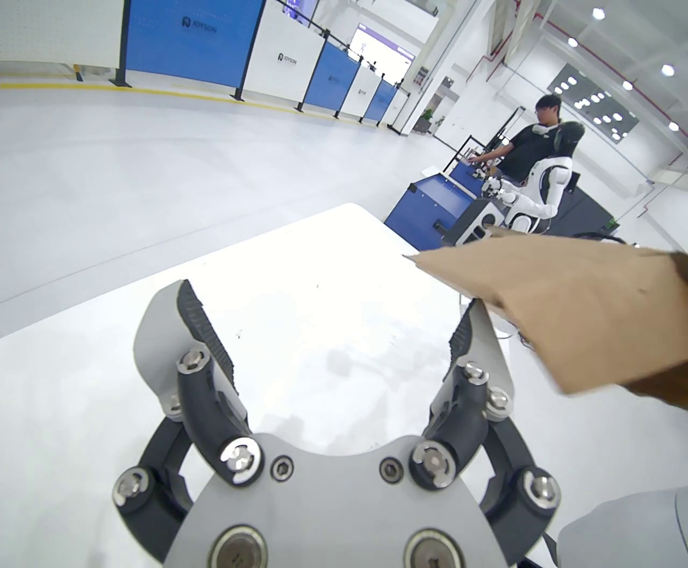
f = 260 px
Say whether the spot at (578, 201) sits closer to the lens than the spot at (552, 197) does.
No

I'm trying to tell which is farther from the camera, the spot at (534, 231) or the spot at (451, 85).
The spot at (451, 85)

Distance of the spot at (264, 447) relative to the spot at (199, 90)? I need it in m.
Approximately 3.85 metres

Which one's further back, the spot at (199, 90) or the spot at (264, 447)?
The spot at (199, 90)

Please tell me the depth of the spot at (143, 73) as seen from the camera. I need it in m.
Approximately 2.31 metres

Measure how far the spot at (451, 85) and the spot at (534, 231) are from each other. I need it in m.
Approximately 5.40 metres

